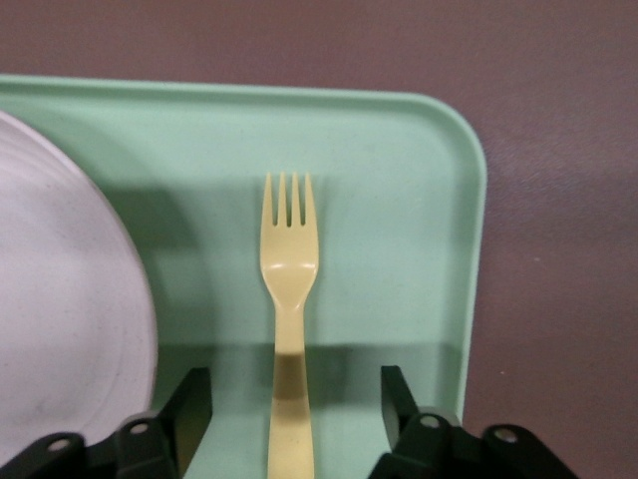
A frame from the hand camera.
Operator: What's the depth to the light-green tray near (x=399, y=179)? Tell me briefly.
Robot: Roughly 16.6 centimeters from the viewpoint.
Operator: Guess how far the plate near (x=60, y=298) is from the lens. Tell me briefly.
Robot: 17.4 centimeters, roughly.
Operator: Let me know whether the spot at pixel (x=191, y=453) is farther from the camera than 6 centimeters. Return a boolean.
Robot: True
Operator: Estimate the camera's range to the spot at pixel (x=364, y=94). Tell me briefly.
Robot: Close to 15.6 centimeters.
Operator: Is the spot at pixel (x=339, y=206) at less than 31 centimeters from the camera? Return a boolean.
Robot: True
